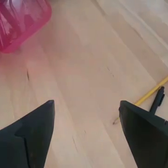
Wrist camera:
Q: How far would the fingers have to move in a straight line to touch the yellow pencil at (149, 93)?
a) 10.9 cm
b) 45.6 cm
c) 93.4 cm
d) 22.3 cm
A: d)
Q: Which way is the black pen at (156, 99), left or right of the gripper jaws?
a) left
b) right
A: b)
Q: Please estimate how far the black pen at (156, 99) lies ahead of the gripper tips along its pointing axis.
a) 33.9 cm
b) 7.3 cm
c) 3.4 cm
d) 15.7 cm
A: d)
